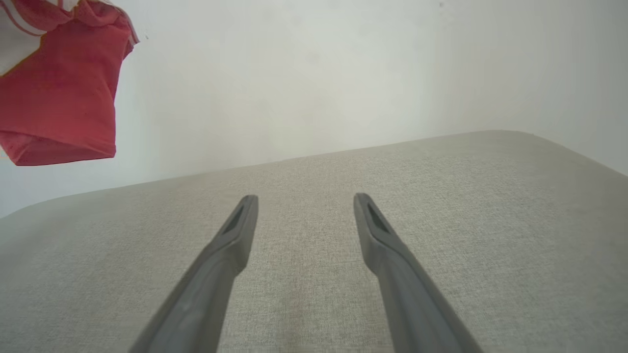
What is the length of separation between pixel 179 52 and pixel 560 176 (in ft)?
2.157

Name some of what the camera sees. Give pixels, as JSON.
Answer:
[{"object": "garment", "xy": [64, 92]}]

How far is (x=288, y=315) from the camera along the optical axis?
0.568 ft

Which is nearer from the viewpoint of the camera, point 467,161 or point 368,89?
point 467,161

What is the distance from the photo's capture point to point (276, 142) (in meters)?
0.574

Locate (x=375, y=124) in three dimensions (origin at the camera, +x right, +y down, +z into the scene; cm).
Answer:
(13.8, -16.3, 54.9)

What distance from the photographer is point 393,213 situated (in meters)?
0.243

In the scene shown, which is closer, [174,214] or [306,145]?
[174,214]

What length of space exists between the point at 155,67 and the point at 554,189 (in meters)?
0.695

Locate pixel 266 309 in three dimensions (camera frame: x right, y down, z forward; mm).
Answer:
(-37, 85, 179)

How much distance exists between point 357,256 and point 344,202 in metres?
0.080

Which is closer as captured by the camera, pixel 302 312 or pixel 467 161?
pixel 302 312

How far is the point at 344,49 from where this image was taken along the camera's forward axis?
47.6 cm

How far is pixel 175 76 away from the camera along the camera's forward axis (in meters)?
0.505

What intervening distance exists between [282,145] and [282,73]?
0.156 m

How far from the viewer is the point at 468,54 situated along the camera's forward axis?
0.472 metres

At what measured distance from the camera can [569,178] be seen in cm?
25.5

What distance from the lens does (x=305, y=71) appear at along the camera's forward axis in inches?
19.59
